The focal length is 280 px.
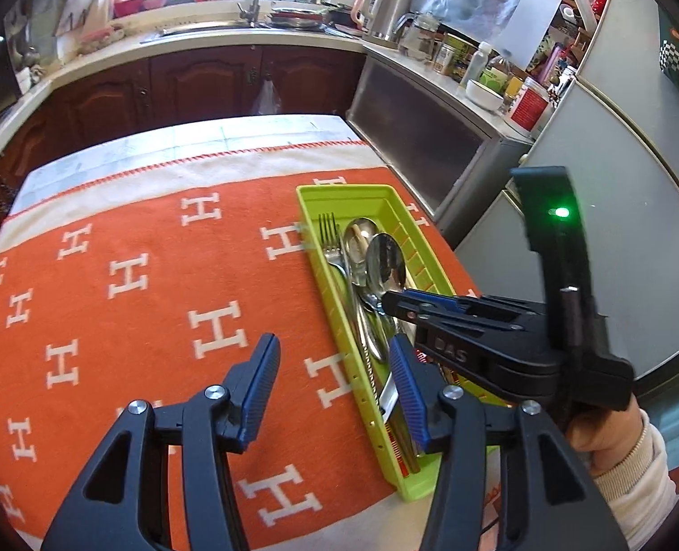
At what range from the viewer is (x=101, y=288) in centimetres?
19.7

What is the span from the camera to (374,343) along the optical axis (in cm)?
24.4

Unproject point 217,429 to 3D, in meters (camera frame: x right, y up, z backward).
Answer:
(-0.035, -0.045, -0.065)

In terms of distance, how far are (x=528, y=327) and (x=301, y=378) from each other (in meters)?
0.170

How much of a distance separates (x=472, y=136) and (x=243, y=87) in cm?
71.9

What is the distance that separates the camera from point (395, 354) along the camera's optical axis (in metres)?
0.107

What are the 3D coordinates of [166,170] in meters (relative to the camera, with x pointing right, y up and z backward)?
(-0.233, 0.140, -0.299)

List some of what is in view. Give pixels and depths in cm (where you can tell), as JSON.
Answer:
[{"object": "grey fridge", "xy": [633, 207]}, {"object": "crowded counter", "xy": [432, 64], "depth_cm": 73.0}, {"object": "fork", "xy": [329, 234], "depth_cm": 28.9}, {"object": "orange cloth", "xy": [142, 297], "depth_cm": 20.8}, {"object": "lime-green utensil tray", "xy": [346, 190], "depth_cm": 29.4}]

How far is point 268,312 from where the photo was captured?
0.238 m

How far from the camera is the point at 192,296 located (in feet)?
0.735

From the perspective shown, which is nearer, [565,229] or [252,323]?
[565,229]

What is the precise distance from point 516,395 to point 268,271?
0.228 m

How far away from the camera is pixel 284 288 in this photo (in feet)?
0.836

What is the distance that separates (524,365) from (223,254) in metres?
0.259

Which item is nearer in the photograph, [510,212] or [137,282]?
[137,282]

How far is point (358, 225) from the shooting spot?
0.299m

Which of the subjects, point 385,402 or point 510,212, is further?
point 510,212

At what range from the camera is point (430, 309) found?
0.148 meters
